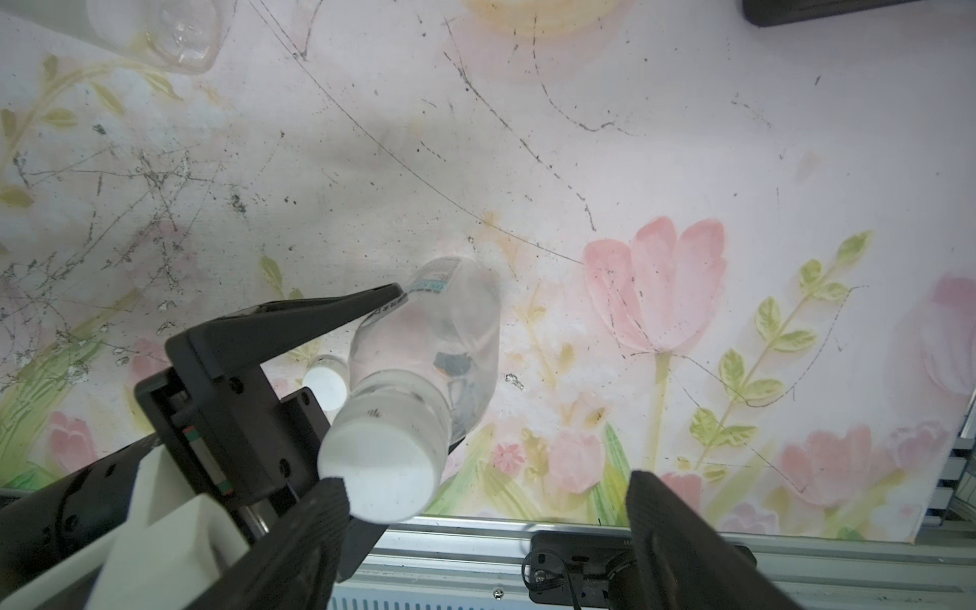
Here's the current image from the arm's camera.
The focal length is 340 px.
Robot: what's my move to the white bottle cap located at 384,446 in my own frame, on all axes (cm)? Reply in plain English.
3.2 centimetres to the left, 0.1 centimetres up and 1.4 centimetres forward to get there.

